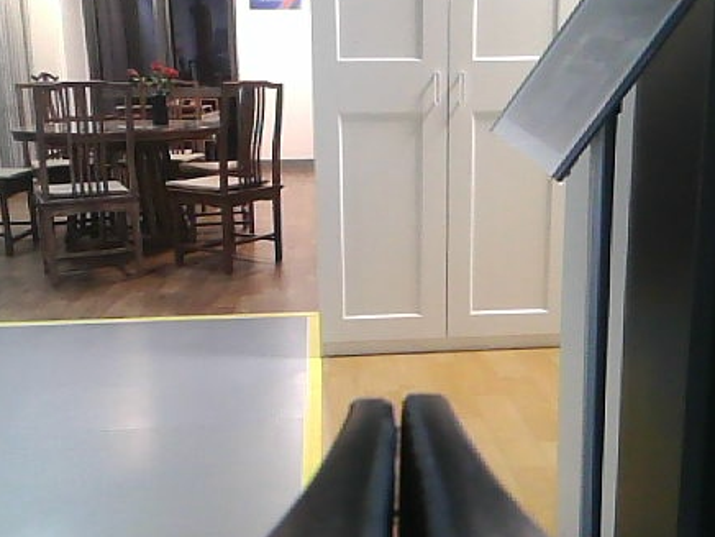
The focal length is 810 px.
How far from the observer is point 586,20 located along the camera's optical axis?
0.843 m

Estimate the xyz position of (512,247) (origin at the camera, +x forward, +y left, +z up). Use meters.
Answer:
(2.572, -0.495, 0.067)

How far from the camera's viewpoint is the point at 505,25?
242.6 cm

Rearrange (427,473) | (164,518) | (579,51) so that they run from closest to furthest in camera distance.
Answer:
(427,473) → (579,51) → (164,518)

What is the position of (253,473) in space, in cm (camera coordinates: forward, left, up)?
(206.4, 26.2, -51.7)

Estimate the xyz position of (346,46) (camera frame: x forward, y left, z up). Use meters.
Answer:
(2.431, 0.033, 0.666)

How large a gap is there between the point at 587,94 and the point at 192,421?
6.177 ft

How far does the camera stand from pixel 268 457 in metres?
2.141

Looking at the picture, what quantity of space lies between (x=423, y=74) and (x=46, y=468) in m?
1.517

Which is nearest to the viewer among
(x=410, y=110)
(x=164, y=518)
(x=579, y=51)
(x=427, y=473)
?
(x=427, y=473)

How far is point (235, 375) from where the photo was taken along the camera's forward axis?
2709 millimetres

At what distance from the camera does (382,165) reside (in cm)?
250.9

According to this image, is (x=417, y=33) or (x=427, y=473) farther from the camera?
(x=417, y=33)

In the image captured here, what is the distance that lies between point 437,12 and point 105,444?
1556 millimetres

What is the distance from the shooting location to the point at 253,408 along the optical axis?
2450 mm

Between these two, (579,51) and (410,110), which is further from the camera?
(410,110)

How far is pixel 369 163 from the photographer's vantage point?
8.226 feet

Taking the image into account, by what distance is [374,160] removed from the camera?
8.217 ft

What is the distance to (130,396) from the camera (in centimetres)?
255.6

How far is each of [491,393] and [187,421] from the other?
2.888 feet

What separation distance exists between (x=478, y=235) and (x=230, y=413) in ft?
3.069

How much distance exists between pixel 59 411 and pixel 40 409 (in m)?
0.071

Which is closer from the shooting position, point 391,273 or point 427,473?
point 427,473
